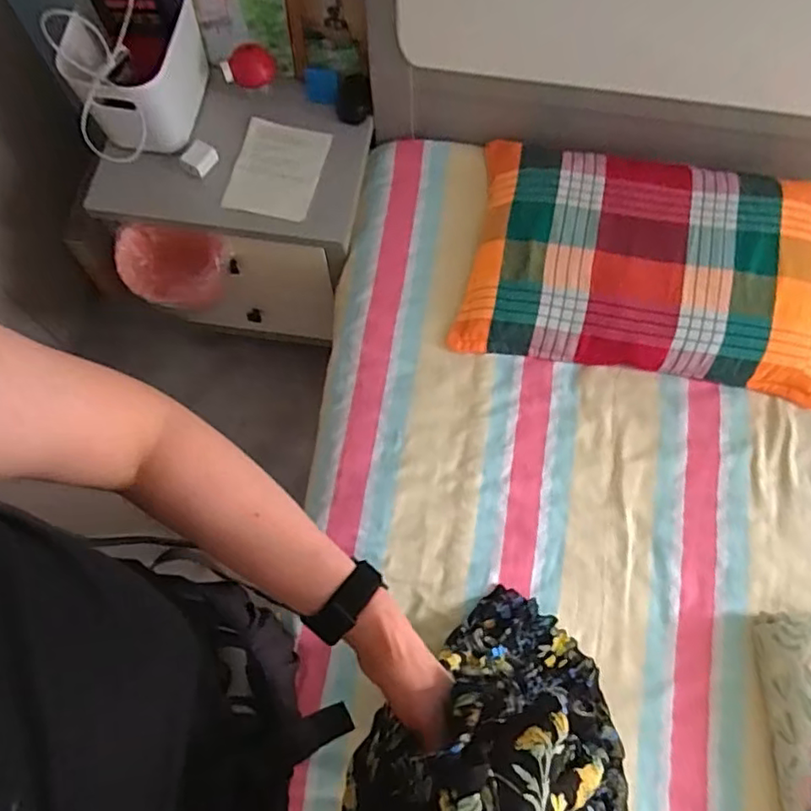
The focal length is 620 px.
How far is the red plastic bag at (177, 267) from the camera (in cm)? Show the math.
Endpoints: (115, 266), (227, 266)
Actual span ~ 19.9 cm
Span in pixels = 227 - 115 = 112 px
Distance from the camera = focal length * actual span / span in pixels = 620 * 19.9 / 112 = 110.2 cm
